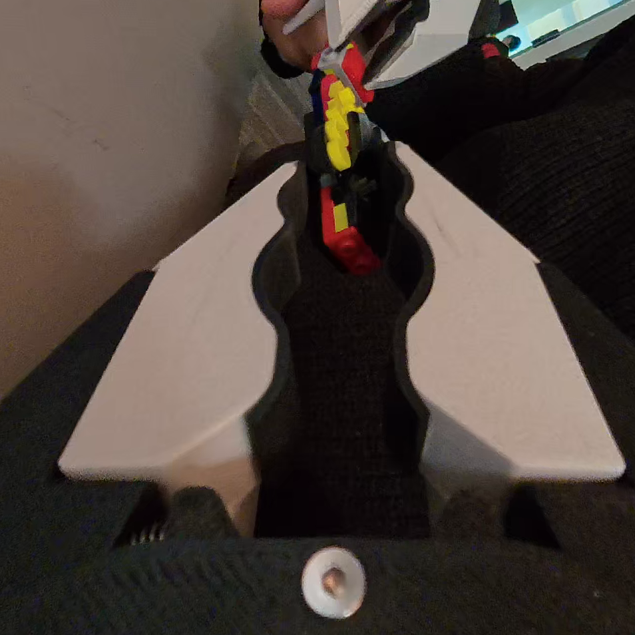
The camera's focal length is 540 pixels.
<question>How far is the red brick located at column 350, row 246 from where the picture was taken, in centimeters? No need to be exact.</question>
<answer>Depth: 13 cm.</answer>
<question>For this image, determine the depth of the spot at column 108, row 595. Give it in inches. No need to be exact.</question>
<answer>I'd say 2 in.</answer>
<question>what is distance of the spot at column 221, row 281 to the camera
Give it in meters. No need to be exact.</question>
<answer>Around 0.09 m.</answer>
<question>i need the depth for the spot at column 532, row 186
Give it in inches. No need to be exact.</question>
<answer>Its depth is about 9 in.</answer>
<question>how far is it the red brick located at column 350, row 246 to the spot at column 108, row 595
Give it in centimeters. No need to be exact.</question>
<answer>About 9 cm, straight-line.</answer>
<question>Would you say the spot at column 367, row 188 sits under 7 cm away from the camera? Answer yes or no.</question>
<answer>No.</answer>
